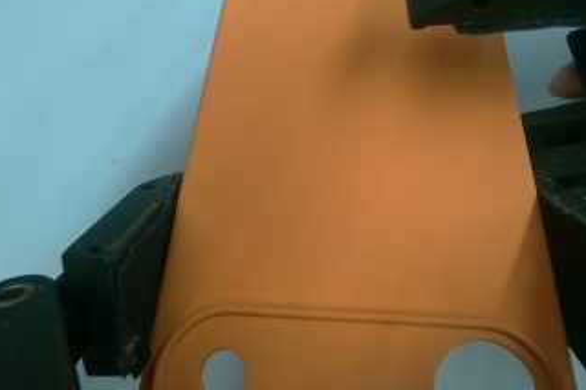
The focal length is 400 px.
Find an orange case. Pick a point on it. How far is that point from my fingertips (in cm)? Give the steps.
Where the fingertips would meet: pixel (343, 196), depth ≈ 11.4 cm
Orange case: pixel (359, 257), depth ≈ 7.9 cm
Ahead = object depth - fingertip depth = 7.9 - 11.4 = -3.5 cm
Right of the fingertips ≈ 0.0 cm
Down from the fingertips ≈ 1.0 cm
Distance = √(ahead² + right² + down²) = √((-3.5)² + 0.0² + 1.0²) = 3.6 cm
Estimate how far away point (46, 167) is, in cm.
17.1
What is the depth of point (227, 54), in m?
0.099
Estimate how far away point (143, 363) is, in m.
0.074
